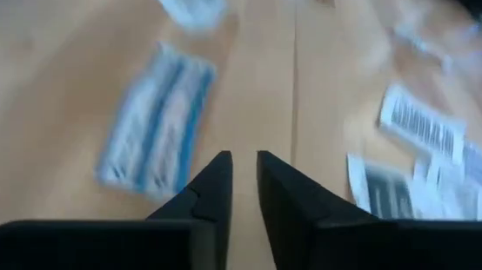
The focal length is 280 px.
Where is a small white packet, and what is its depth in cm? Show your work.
Location: (428, 130)
Edge pixels: (383, 102), (463, 148)
Span in the image = √((463 - 383)² + (148 - 102)²) = 92 px
True span ≈ 6.0 cm
Depth = focal length × true span / span in the image = 280 × 6.0 / 92 = 18.3 cm
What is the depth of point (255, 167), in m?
0.132
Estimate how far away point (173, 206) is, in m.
0.064
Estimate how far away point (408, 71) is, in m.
0.241
